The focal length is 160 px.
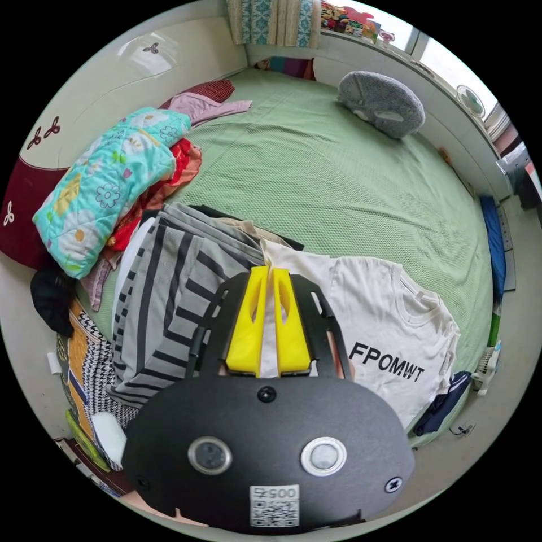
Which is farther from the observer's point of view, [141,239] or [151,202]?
[151,202]

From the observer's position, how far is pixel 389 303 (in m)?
0.37

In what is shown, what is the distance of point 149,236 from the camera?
0.19 metres

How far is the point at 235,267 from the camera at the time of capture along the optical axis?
0.24 m

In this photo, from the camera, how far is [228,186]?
43.7cm

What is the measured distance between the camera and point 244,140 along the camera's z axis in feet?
1.52

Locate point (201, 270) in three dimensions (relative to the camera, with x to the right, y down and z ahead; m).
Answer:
(-0.103, -0.006, 0.216)

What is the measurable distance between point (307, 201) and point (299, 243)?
143 mm

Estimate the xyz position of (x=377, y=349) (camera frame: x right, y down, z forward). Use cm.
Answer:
(29.8, 21.3, 35.9)

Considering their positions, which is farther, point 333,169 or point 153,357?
point 333,169

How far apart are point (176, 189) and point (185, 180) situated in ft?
0.14

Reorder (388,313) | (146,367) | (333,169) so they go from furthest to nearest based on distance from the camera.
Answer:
(333,169), (388,313), (146,367)

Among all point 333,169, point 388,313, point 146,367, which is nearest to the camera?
point 146,367

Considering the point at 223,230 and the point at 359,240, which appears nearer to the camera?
the point at 223,230

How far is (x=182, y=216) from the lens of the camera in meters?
0.22

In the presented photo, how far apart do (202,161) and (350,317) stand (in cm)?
69.5

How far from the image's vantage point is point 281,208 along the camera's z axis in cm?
41.1

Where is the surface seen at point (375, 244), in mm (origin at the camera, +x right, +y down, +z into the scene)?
(300, -87, 400)

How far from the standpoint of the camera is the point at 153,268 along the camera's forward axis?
19.5 centimetres

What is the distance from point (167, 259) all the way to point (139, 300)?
0.251 feet

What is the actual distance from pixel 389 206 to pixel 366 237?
0.19 metres

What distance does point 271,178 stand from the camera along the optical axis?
1.414 ft

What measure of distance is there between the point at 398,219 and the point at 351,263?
0.916 ft
